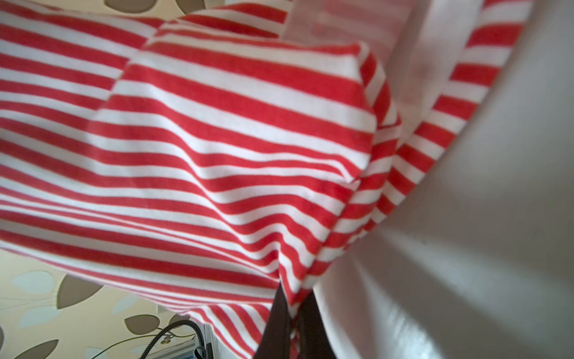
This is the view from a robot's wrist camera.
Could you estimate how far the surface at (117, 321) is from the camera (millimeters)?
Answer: 582 millimeters
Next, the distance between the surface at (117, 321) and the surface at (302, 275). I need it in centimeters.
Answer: 80.3 centimeters
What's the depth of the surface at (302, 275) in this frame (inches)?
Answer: 3.1 inches
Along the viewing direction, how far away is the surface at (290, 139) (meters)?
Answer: 0.060 meters
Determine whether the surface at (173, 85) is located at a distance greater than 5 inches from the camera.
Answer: no
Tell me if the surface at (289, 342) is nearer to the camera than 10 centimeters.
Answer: yes
